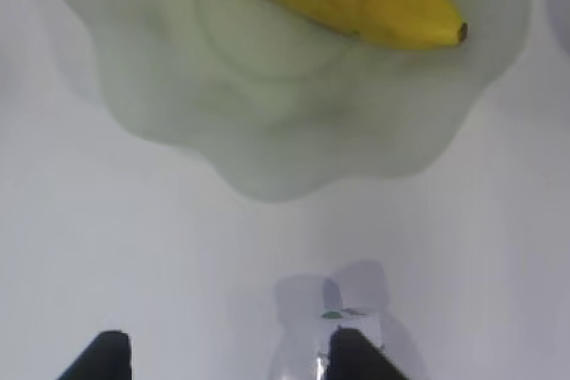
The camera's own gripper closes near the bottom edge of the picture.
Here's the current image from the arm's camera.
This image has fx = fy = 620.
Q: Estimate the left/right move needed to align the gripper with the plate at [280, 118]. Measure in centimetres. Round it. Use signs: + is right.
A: 3
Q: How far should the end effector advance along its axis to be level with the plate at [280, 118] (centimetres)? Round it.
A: 23
